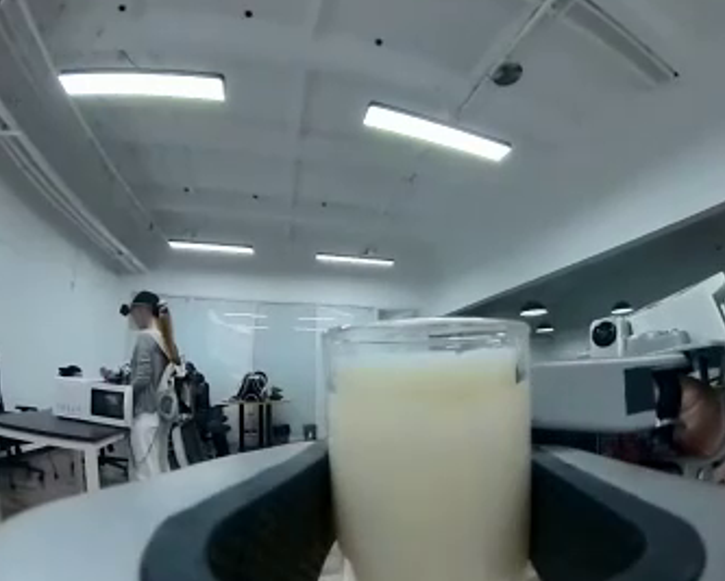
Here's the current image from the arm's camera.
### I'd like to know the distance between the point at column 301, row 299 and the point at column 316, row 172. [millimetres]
approx 2298 mm

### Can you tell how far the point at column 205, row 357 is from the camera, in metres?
Close to 5.291 m.

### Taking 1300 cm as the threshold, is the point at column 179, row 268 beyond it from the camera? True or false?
False.

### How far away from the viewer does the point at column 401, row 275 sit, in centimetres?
Maybe 624.5 cm.

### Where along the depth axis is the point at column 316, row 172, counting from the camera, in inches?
It's roughly 170.3 in from the lens.

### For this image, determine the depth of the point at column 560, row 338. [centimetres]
Around 761.2 cm.

